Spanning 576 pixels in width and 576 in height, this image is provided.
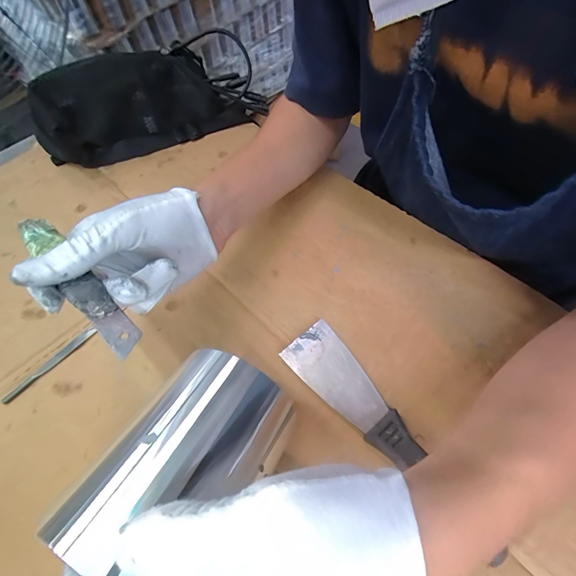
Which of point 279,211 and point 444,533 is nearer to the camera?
point 444,533

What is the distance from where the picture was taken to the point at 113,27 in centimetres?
114.1

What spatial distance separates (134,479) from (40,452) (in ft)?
0.525

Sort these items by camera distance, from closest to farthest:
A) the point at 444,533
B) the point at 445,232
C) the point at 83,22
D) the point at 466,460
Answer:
the point at 444,533 < the point at 466,460 < the point at 445,232 < the point at 83,22

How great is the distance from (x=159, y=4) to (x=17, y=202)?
4.222ft

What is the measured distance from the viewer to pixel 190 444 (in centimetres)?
16.9

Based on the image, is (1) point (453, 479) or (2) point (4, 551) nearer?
(1) point (453, 479)

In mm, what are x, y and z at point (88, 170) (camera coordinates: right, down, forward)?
(-269, -158, 420)

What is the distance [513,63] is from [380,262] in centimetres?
17.3

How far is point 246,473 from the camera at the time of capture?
6.61 inches

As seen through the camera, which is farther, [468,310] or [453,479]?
[468,310]

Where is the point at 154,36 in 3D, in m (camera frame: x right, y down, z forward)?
(-0.526, -0.993, 1.230)

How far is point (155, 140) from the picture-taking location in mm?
435

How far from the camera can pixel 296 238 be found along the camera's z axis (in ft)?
1.109

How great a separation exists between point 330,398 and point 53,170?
1.512 feet

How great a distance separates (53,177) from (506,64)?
0.498 m

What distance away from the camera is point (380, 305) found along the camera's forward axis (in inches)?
11.46

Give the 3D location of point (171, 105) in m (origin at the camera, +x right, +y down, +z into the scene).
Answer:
(-0.159, -0.251, 0.427)

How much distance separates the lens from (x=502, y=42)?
0.203 m

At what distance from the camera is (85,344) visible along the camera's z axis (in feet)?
0.954

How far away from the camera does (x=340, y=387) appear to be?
25.3cm

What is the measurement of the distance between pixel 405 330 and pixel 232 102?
40.0 cm

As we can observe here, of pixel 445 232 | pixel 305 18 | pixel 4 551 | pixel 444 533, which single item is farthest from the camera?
pixel 445 232
